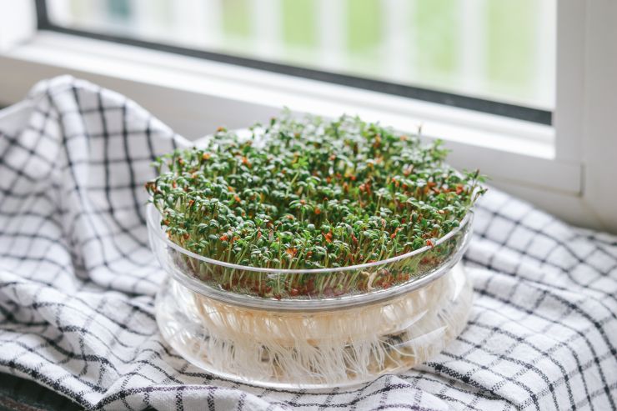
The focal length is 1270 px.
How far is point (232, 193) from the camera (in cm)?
57.5
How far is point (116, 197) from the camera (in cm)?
71.8
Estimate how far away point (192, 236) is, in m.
0.56
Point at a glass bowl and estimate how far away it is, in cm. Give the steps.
Location: (312, 314)
Opposite edges: (157, 317), (469, 307)
Apparent size = sqrt((469 - 157)^2 + (317 - 307)^2) = 312 px
Real size: about 13.8 cm
Distance from the camera = focal length * real size / apparent size = 1270 * 13.8 / 312 = 56.2 cm
